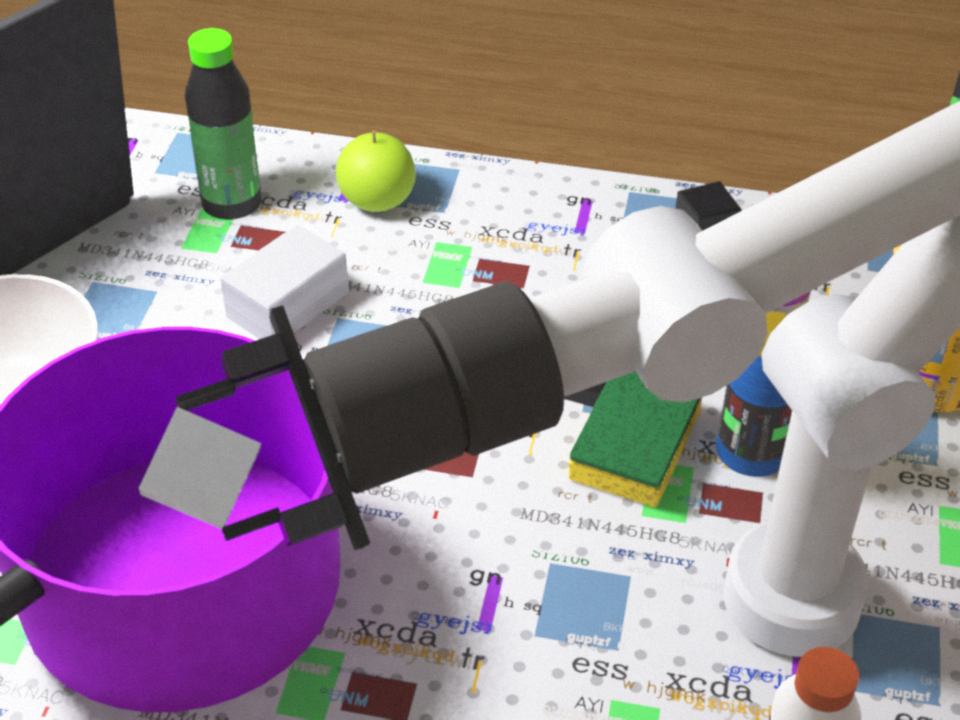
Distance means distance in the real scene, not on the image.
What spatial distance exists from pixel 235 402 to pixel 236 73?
27.4 centimetres

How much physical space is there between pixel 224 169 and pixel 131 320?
13.5 cm

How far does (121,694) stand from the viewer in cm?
86.9

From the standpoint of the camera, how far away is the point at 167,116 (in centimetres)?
127.8

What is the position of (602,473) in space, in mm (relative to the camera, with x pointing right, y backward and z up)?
(78, -985, -72)

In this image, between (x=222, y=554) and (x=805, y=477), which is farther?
(x=222, y=554)

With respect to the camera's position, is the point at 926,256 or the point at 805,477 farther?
the point at 805,477

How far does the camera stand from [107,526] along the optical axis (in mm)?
969

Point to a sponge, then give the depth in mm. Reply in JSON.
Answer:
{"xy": [632, 441], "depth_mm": 994}

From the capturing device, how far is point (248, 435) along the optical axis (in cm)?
98.9

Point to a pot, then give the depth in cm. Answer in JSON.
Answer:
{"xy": [134, 541], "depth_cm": 96.1}

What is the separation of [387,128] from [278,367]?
5.576 ft

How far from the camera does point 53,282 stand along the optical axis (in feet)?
3.451

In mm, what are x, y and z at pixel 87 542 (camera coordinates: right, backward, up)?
(-243, -960, -113)

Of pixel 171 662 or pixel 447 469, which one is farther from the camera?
pixel 447 469

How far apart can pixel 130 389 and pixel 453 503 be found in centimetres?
21.4

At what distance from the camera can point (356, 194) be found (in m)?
1.164

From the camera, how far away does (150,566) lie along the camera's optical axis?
0.947 meters

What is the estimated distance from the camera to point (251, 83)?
2.412m
